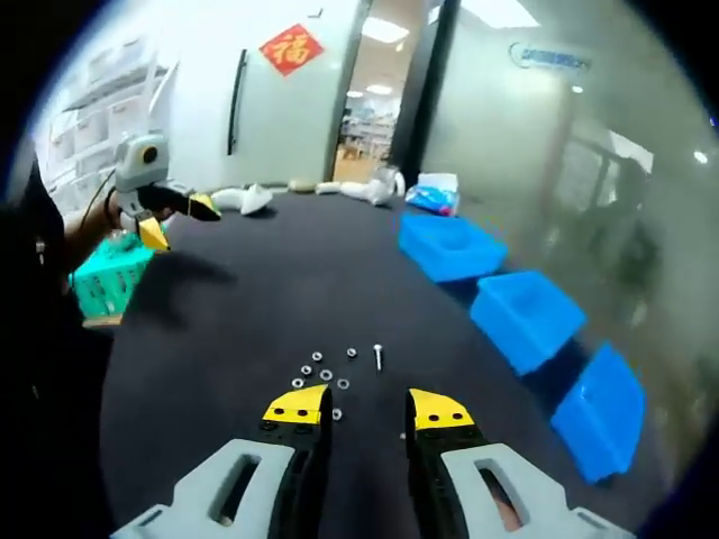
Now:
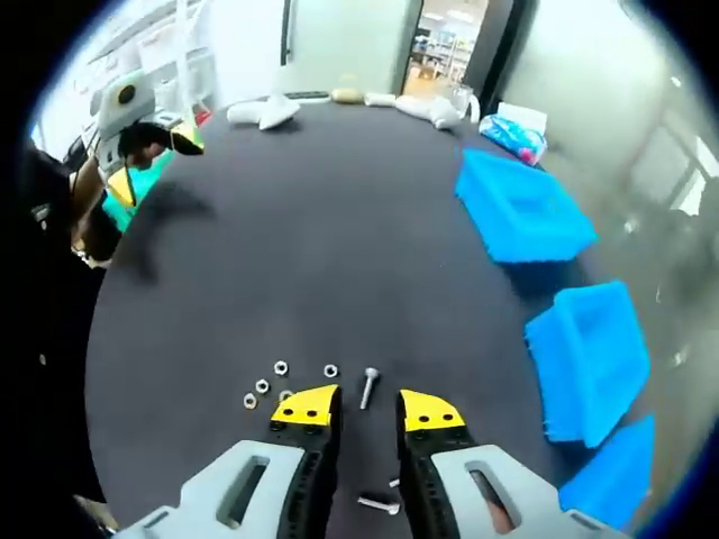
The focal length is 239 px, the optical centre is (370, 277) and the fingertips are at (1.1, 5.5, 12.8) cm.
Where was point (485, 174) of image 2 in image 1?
[418, 228]
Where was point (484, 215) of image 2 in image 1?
[422, 255]
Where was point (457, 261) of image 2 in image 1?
[410, 287]
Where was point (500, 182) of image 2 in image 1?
[430, 231]
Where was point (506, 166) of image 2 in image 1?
[432, 220]
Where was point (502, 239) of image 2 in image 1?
[437, 267]
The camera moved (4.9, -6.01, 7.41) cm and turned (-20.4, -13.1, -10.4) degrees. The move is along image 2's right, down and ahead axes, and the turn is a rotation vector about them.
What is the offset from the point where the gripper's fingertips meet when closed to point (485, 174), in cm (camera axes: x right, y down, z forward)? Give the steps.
Match in image 1: (418, 228)
Lens distortion: too large to triangulate
Estimated depth: about 19.8 cm
Right of the camera: about 11.3 cm
Down from the camera: about -10.1 cm
From the fingertips = (right, down, depth) - fingertips = (11.3, -10.1, 19.8) - (1.1, 5.5, 12.8) = (10.2, -15.6, 7.0) cm
If I closed now, would that point be between the fingertips? no
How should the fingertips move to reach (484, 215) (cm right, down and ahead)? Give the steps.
Match in image 1: (422, 255)
Lens distortion: too large to triangulate
Estimated depth: about 21.0 cm
Right of the camera: about 11.2 cm
Down from the camera: about -6.1 cm
From the fingertips = (right, down, depth) - fingertips = (11.2, -6.1, 21.0) - (1.1, 5.5, 12.8) = (10.1, -11.6, 8.2) cm
If I closed now, would that point be between the fingertips? no
